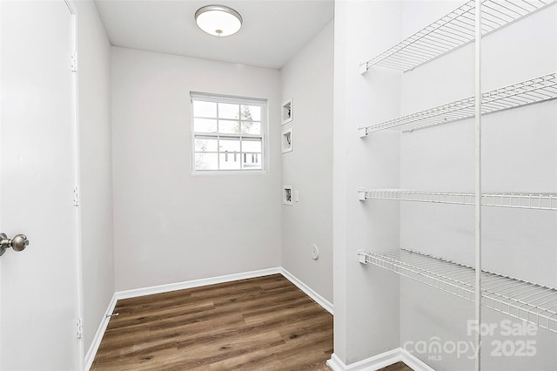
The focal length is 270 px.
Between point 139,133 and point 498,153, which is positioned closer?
point 498,153

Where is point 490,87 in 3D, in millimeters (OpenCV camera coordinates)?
(995, -460, 1272)

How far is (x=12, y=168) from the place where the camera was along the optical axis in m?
0.90

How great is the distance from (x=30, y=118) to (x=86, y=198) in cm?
88

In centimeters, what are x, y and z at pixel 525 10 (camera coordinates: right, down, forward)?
(103, -73, 113)

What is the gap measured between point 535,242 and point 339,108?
3.65 feet

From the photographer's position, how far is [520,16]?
3.75 feet

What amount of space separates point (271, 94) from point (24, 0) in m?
2.51

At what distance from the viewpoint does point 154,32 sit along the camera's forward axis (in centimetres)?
246

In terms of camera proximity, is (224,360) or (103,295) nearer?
(224,360)

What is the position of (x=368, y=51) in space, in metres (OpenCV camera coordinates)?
(0.54, -0.80, 1.63)

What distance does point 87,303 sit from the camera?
5.73 ft

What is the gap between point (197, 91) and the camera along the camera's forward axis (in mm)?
3012

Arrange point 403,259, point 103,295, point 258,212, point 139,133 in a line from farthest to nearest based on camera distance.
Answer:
point 258,212
point 139,133
point 103,295
point 403,259

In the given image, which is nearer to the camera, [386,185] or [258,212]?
[386,185]

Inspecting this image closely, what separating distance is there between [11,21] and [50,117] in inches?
16.3

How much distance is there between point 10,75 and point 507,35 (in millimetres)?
1969

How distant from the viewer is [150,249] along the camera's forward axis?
2.86 meters

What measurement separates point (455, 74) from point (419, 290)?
4.08 feet

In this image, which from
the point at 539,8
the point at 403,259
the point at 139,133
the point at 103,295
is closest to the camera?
the point at 539,8

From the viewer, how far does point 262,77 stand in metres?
3.27

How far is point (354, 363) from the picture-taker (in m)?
1.64

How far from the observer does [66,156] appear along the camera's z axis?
142 centimetres
